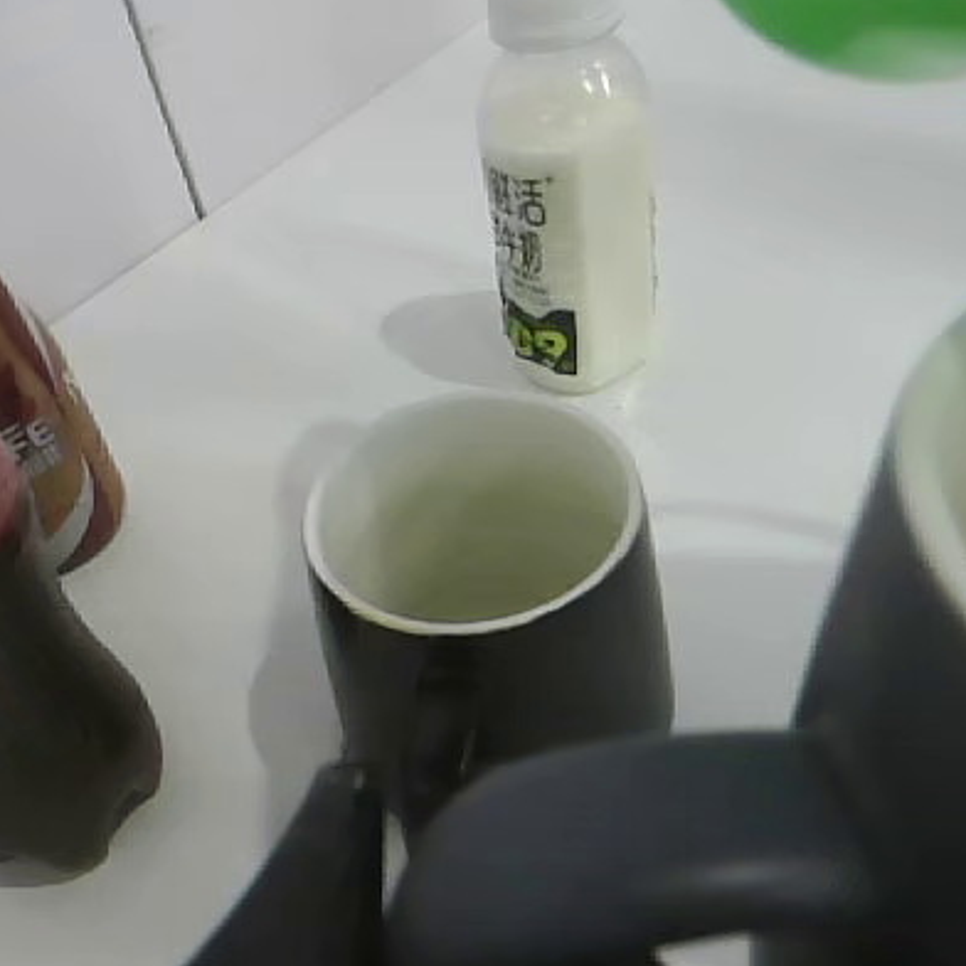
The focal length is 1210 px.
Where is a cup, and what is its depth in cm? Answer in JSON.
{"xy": [474, 535], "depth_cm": 32.3}
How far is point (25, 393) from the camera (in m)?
0.375
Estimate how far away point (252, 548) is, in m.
0.412
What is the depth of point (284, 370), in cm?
47.8
